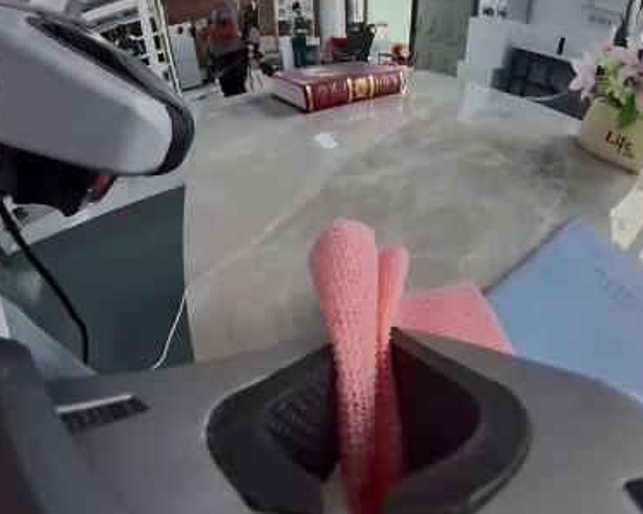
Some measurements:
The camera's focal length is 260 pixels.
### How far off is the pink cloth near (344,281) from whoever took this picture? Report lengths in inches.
The camera is 3.9 in from the pink cloth near (344,281).

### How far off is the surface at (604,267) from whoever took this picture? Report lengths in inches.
The camera is 4.7 in from the surface at (604,267).

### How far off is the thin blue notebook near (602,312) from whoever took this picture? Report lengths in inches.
The camera is 4.1 in from the thin blue notebook near (602,312).

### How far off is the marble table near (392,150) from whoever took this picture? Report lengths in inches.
The camera is 10.7 in from the marble table near (392,150).

